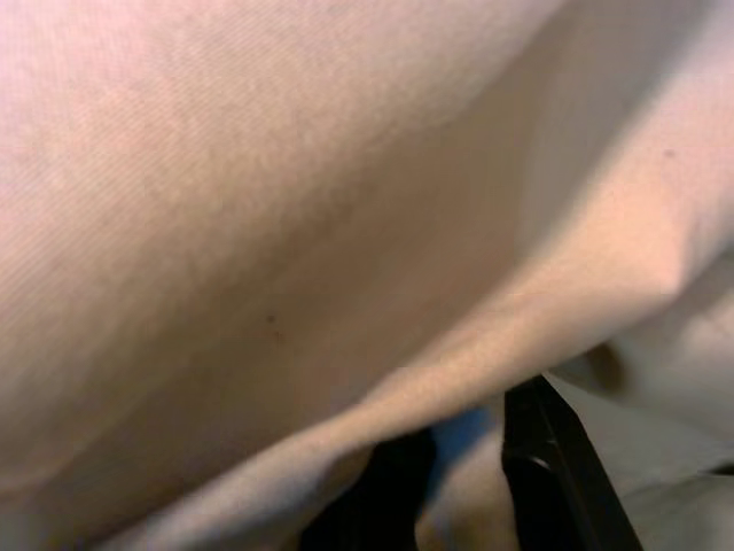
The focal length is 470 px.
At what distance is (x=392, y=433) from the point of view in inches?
2.57

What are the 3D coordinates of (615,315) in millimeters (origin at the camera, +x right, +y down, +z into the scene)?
(37, 7, 68)

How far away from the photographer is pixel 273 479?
2.37 inches

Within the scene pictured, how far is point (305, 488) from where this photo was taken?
61mm

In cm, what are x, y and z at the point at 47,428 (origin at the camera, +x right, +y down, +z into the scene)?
(-5.6, 2.8, 8.0)

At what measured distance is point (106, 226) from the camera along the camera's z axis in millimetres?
94

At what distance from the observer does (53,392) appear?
0.278 feet

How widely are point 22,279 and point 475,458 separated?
3.53 inches

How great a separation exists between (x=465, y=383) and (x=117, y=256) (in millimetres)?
72

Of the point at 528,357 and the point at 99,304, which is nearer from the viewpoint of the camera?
the point at 528,357

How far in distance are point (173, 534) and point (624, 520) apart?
0.193 feet

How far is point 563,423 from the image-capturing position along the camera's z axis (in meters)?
0.071

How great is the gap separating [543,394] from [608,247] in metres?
0.025

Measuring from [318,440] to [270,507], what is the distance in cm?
1.0

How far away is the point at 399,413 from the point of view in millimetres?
65

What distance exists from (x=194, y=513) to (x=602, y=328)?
63 millimetres

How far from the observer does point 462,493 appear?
70 mm

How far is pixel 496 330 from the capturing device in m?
0.068

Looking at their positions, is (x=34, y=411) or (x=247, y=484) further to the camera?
(x=34, y=411)

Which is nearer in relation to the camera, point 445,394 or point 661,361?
point 445,394

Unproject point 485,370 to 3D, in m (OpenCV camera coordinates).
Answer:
(0.017, 0.015, 0.067)
